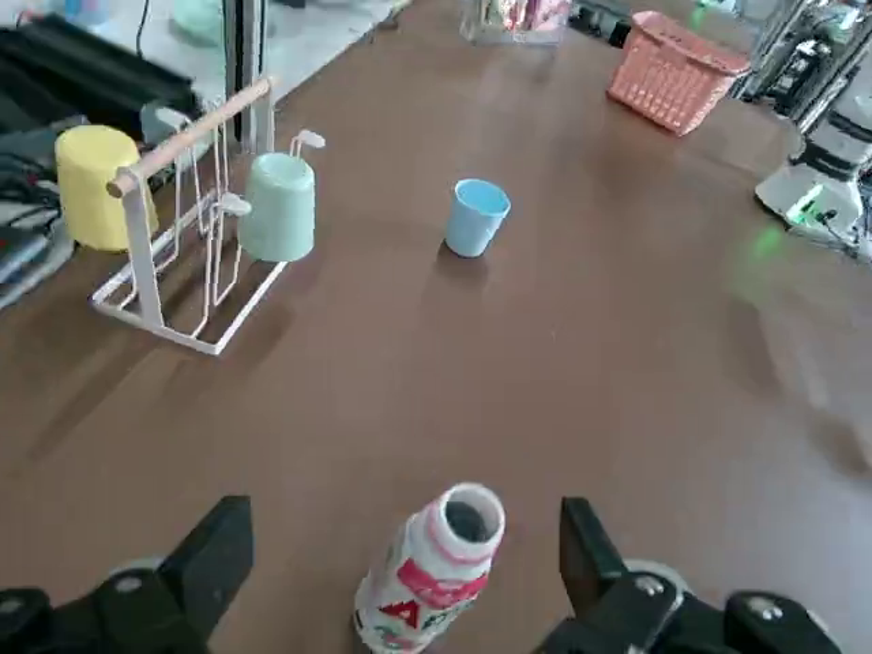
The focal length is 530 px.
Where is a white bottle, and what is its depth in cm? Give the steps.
Pixel: (433, 571)
Opposite edges: (393, 542), (472, 601)
Size in the image = sqrt((472 - 393)**2 + (601 - 542)**2) = 99 px
Real size ~ 5.5 cm
Distance = focal length * real size / size in the image = 530 * 5.5 / 99 = 29.4 cm
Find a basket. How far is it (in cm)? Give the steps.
Pixel: (673, 75)
Opposite edges: (624, 51), (719, 99)
Size in the image = sqrt((719 - 624)**2 + (99 - 51)**2) = 106 px
Real size ~ 25.0 cm
Distance = focal length * real size / size in the image = 530 * 25.0 / 106 = 125.0 cm
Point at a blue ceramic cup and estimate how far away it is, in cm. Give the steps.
Pixel: (480, 207)
Opposite edges: (471, 256), (485, 181)
Size in the image = sqrt((485 - 471)**2 + (256 - 181)**2) = 76 px
Real size ~ 10.5 cm
Distance = focal length * real size / size in the image = 530 * 10.5 / 76 = 73.2 cm
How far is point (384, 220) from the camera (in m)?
0.742
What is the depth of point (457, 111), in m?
1.042
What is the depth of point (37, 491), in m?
0.398
